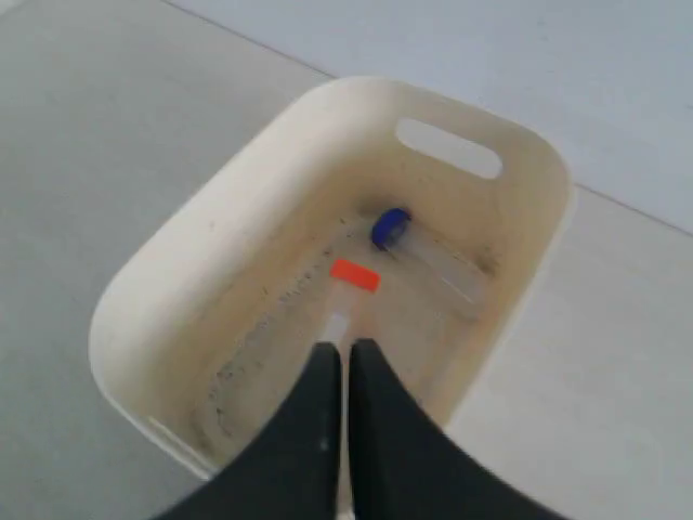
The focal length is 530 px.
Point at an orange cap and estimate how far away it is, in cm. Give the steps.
Location: (356, 276)
Edge pixels: (331, 265), (379, 284)
Apparent size = √((379 - 331)² + (284 - 265)²) = 52 px
Real size ≈ 4.0 cm
Distance = focal length · real size / apparent size = 530 · 4.0 / 52 = 40.8 cm
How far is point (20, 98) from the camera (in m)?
0.572
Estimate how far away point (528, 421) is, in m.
0.355
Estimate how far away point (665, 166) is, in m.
0.373
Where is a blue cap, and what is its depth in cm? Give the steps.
Location: (390, 226)
Edge pixels: (375, 246), (404, 209)
Apparent size = √((404 - 375)² + (246 - 209)²) = 47 px
Real size ≈ 3.6 cm
Distance = focal length · real size / apparent size = 530 · 3.6 / 47 = 40.6 cm
